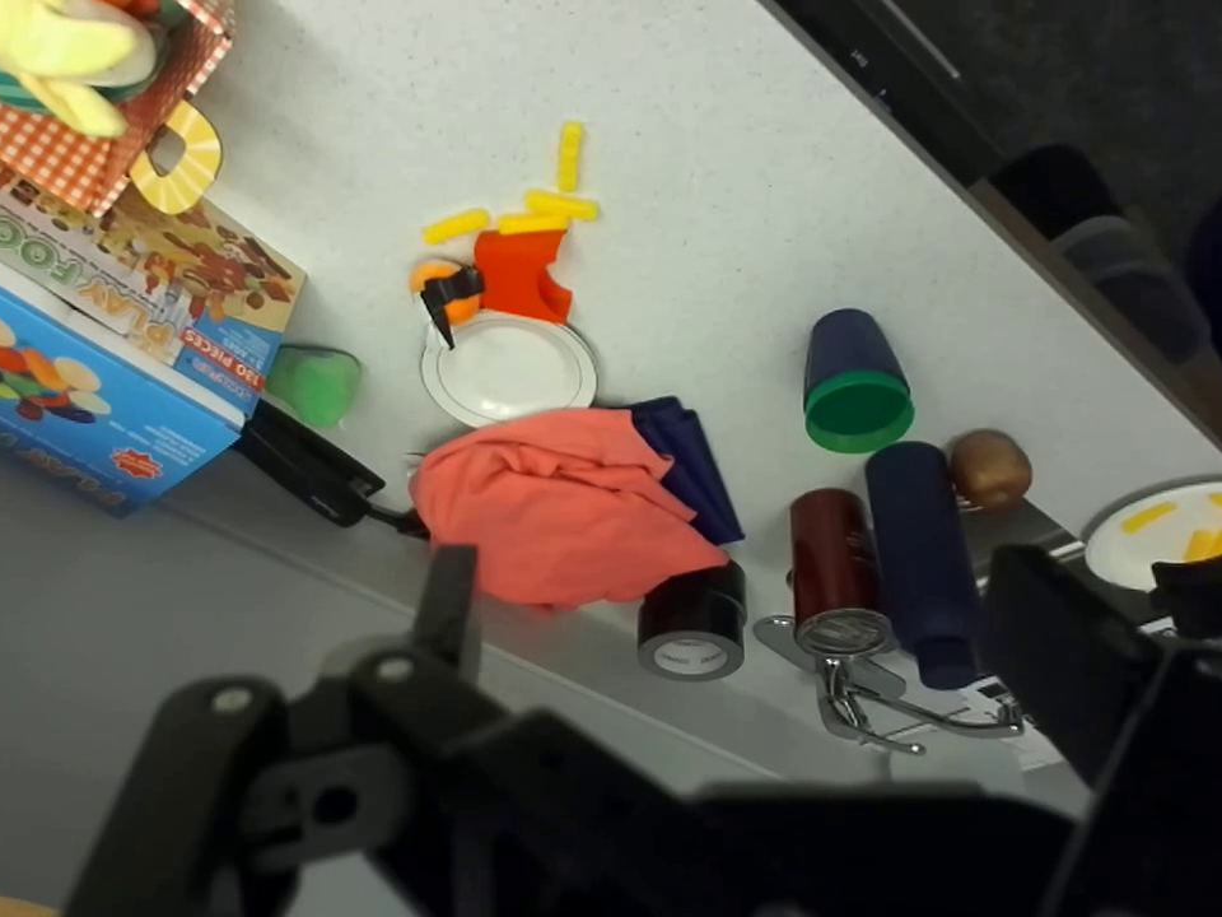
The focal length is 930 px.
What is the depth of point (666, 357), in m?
0.800
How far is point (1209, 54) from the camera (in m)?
1.416
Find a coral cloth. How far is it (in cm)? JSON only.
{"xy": [542, 492], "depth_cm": 87.6}
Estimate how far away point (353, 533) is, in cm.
98.3
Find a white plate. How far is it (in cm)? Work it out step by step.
Pixel: (514, 371)
Edge pixels: (422, 380), (587, 348)
Apparent size = sqrt((587 - 422)**2 + (380 - 348)**2) = 168 px
Actual size ~ 14.9 cm
Distance from the camera = focal length * actual size / apparent size = 930 * 14.9 / 168 = 82.5 cm
